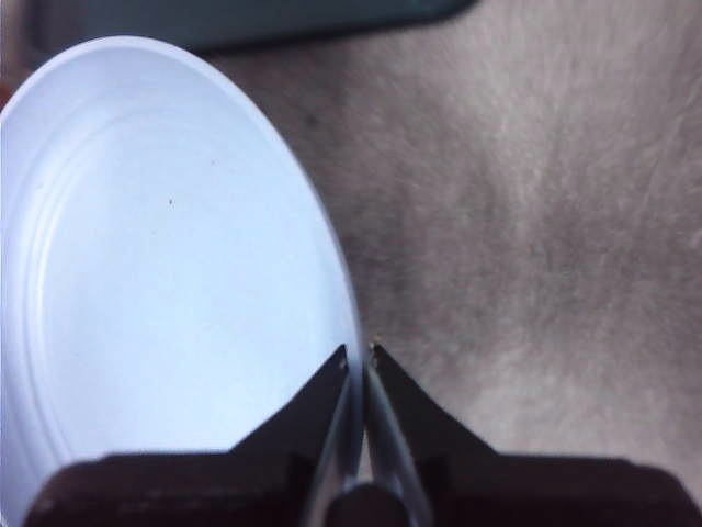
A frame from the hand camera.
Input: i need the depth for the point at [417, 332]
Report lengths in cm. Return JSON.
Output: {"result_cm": 19.0}
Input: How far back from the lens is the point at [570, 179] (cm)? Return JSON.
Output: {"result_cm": 17.3}
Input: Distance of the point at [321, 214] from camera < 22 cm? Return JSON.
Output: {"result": true}
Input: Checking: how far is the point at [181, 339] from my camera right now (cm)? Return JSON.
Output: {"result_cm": 17.6}
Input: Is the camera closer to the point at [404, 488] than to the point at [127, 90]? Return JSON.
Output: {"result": true}
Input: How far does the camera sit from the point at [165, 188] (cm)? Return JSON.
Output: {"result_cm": 17.2}
